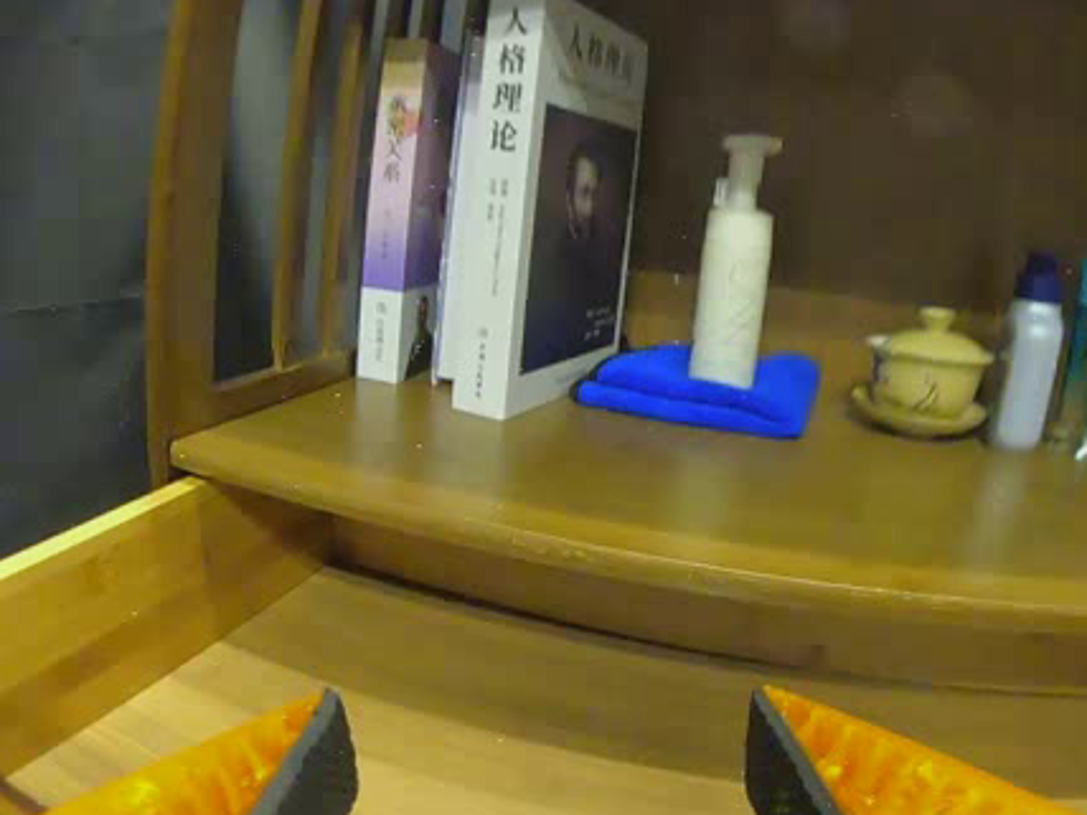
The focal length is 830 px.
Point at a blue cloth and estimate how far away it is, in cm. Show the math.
Position in the image: (643, 379)
Endpoints: (586, 378), (814, 398)
Span in the image = √((814 - 586)² + (398 - 378)²) = 229 px
True span ≈ 13.2 cm
Distance = focal length · true span / span in the image = 830 · 13.2 / 229 = 47.8 cm
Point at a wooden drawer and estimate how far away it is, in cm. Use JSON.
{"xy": [191, 608], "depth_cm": 33.2}
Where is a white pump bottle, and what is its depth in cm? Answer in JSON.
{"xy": [735, 265], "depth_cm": 48.7}
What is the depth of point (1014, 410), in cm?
43.2
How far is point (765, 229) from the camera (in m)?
0.49
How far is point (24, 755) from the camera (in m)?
0.23
